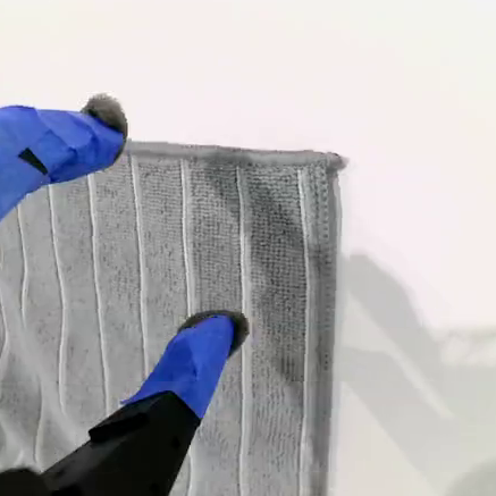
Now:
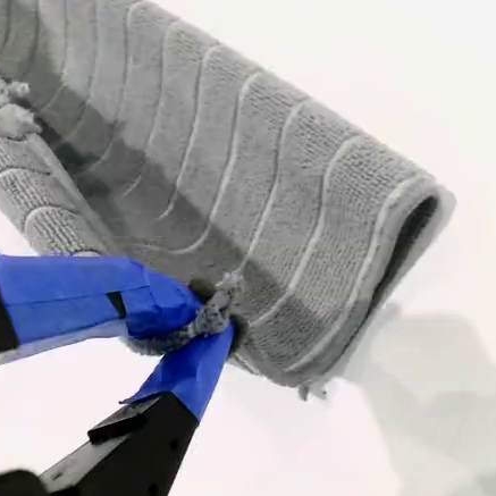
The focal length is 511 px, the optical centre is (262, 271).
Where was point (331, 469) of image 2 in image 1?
out of view
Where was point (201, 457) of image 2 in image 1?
out of view
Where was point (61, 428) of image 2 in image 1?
out of view
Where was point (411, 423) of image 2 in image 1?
out of view
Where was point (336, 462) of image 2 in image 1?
out of view
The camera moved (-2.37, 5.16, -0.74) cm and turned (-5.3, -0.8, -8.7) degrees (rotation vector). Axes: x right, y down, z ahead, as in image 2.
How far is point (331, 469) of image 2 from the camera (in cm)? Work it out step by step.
In image 1: out of view, so can't triangulate
Estimated depth ~ 23.4 cm
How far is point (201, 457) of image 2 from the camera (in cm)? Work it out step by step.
In image 1: out of view, so can't triangulate
Estimated depth ~ 28.7 cm
